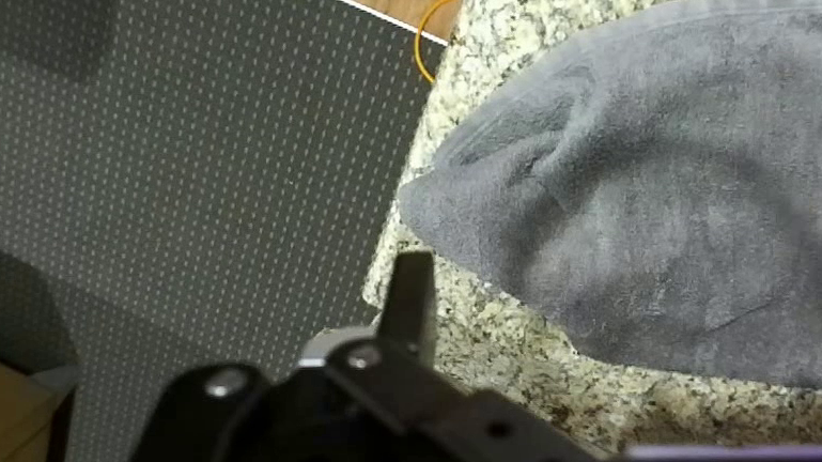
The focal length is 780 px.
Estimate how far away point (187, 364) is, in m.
1.89
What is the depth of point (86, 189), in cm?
176.6
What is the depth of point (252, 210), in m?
1.70
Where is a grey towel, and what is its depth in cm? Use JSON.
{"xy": [669, 185], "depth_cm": 56.5}
